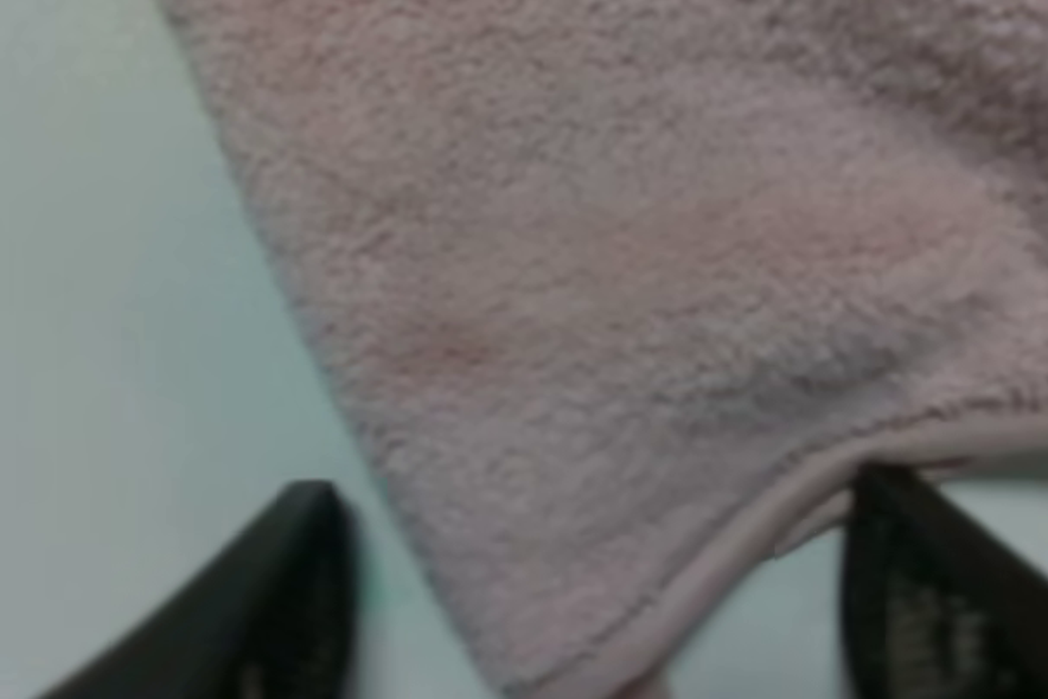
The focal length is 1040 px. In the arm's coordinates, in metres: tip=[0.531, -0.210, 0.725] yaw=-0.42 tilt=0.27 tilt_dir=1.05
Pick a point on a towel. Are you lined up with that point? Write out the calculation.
Towel: pixel (675, 192)
Spot straight below the gripper: (589, 557)
Error right in the image: about 0.009 m
Error up in the image: about 0.041 m
Image right, in the arm's axes = (cos(yaw), sin(yaw)) = (cos(-0.42), sin(-0.42)) = (0.913, -0.408)
Image up, in the arm's axes = (-sin(yaw), cos(yaw)) = (0.408, 0.913)
Move = error right * image right + error up * image up = 0.009 * (0.913, -0.408) + 0.041 * (0.408, 0.913) = (0.025, 0.034) m
New position = tip + move = (0.531, -0.210) + (0.025, 0.034) = (0.556, -0.176) m
Length of the move = sqrt(0.025^2 + 0.034^2) = 0.042 m
Lined up (within 0.02 m)? 0.042 >= 0.02, so no
